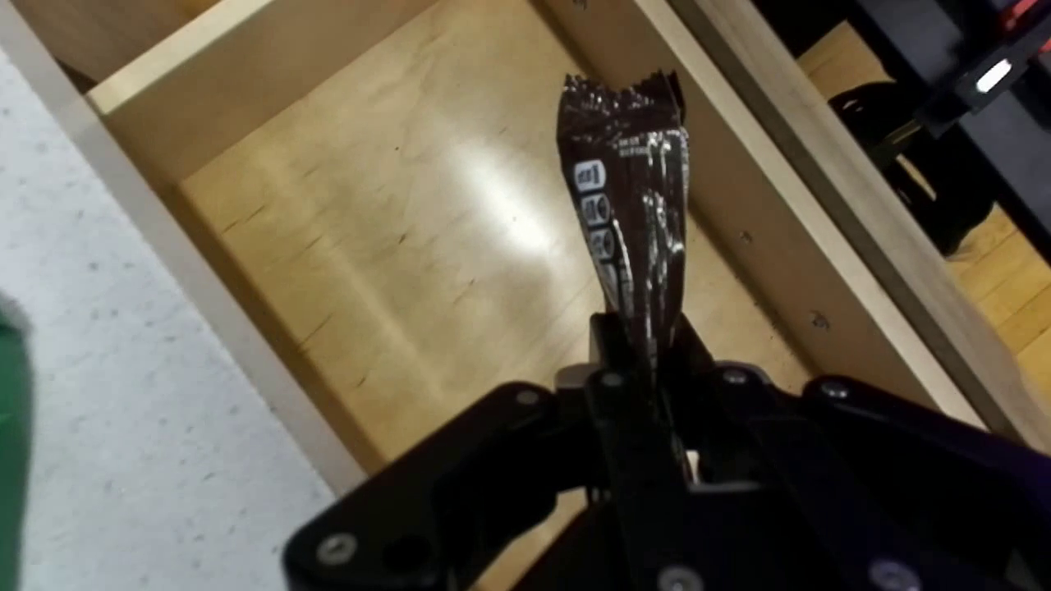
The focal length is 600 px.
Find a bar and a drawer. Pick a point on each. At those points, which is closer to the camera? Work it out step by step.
Bar: at (644, 188), depth: about 14.5 cm
Drawer: at (369, 188), depth: about 35.6 cm
Comparison: 14.5 < 35.6
Closer to the camera: bar
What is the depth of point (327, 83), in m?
0.358
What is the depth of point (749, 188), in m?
0.297
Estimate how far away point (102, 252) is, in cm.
19.7
